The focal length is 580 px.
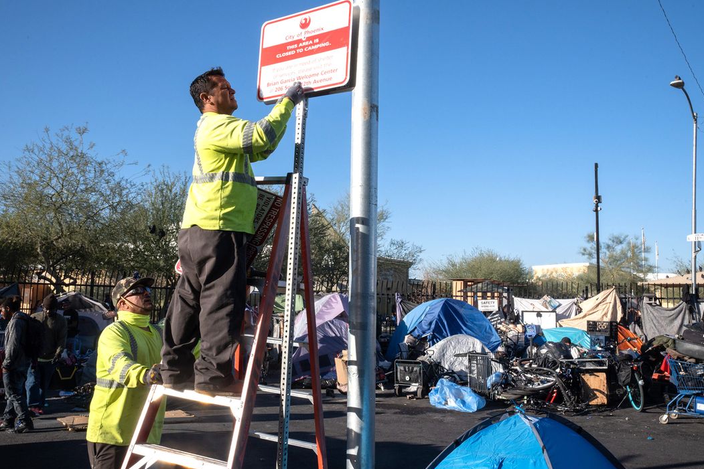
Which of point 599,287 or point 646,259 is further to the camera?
point 646,259

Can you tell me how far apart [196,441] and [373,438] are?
5914mm

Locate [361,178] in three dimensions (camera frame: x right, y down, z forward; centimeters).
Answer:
(5, -30, 310)

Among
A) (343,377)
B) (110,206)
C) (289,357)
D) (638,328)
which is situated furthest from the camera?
(110,206)

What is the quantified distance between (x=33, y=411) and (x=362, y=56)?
379 inches

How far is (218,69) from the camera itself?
3343mm

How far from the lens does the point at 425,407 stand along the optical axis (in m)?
12.0

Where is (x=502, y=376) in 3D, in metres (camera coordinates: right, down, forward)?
(3.24, 3.05, 12.52)

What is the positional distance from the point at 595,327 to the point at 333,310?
995 centimetres

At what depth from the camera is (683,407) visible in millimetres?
10729

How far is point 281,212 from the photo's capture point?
10.5 ft

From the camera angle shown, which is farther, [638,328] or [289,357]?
[638,328]

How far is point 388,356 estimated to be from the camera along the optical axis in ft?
57.3

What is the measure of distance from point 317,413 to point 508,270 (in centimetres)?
5315

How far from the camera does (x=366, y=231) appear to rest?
3096mm

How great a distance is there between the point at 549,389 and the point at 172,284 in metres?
14.0

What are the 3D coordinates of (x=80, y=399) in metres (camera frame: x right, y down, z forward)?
(-5.49, 3.33, 11.73)

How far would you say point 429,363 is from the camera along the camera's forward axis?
13808 mm

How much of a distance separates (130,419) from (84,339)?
42.2 ft

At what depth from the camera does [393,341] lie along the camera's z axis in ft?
59.1

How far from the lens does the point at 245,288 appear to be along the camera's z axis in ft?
9.58

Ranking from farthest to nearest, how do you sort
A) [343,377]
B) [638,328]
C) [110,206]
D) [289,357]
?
[110,206] > [638,328] > [343,377] > [289,357]
